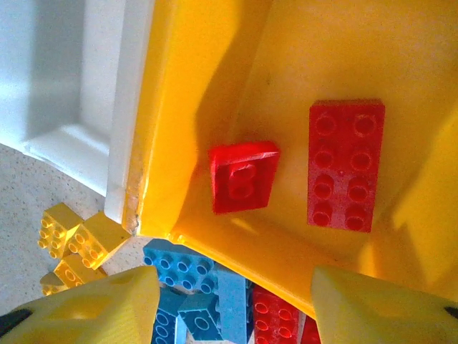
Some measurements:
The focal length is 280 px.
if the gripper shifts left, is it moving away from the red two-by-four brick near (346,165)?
yep
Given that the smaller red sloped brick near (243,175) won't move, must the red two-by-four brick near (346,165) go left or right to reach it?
left
